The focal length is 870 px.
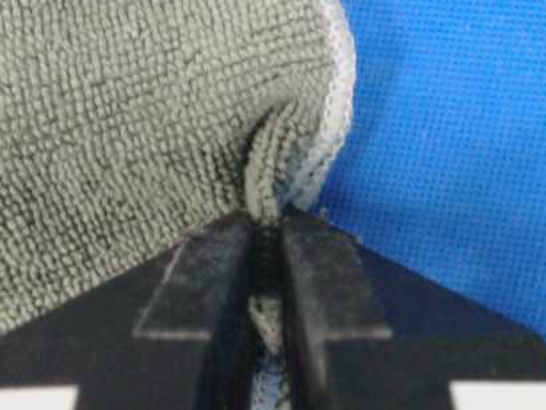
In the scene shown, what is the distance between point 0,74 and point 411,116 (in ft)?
0.250

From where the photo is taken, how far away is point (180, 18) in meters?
0.163

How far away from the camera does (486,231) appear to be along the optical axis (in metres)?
0.149

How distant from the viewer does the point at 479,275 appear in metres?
0.150

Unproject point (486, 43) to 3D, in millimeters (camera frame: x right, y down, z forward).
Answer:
(37, -28, 149)

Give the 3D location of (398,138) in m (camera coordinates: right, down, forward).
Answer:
(0.022, -0.012, 0.150)

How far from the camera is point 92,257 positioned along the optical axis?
0.161 meters

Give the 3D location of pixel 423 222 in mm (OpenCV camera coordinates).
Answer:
(26, 3, 149)

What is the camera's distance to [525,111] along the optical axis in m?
0.149

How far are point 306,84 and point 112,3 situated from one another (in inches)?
1.57

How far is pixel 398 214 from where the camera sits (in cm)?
14.9

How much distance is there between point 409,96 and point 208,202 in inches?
1.64

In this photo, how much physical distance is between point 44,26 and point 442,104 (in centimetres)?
7.5

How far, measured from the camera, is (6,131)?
6.33 inches

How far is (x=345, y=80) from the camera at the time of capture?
0.519ft

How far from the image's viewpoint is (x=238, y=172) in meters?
0.161

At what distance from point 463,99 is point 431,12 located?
0.053ft
